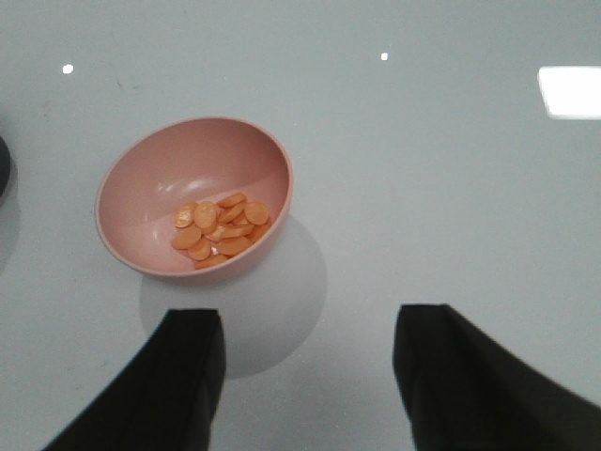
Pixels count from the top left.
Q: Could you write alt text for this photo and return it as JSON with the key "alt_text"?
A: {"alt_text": "A pink bowl with orange slices in it on a pale, shiny surface, with two dark gripper fingers in the foreground."}
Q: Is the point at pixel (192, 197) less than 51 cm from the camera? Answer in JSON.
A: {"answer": true}
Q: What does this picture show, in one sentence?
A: It shows a pink bowl containing some orange slices on a pale, reflective surface, with part of a dark object at the left edge and two dark gripper fingers at the bottom.
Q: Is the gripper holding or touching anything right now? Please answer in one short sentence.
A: No, the gripper's fingers are open with nothing between them.
